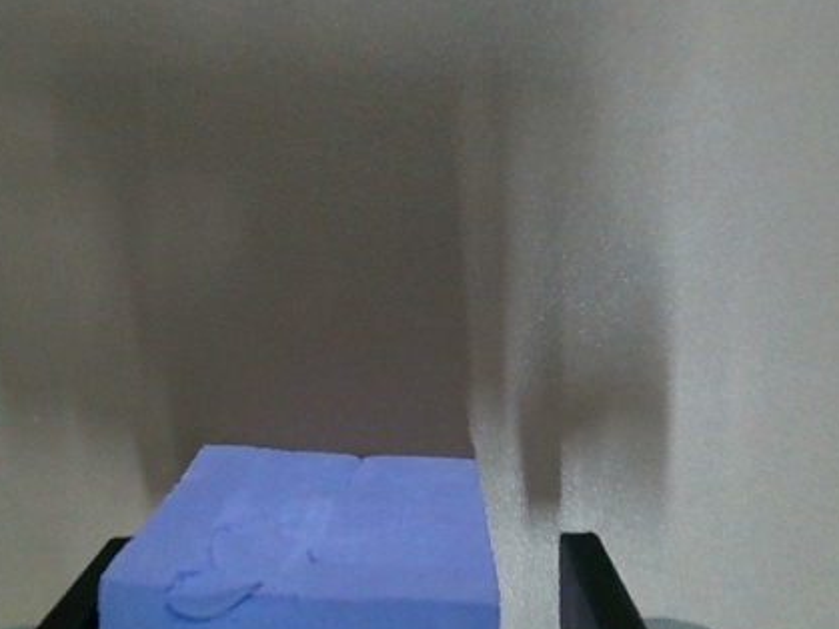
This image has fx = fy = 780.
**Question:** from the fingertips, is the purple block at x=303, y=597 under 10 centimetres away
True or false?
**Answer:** true

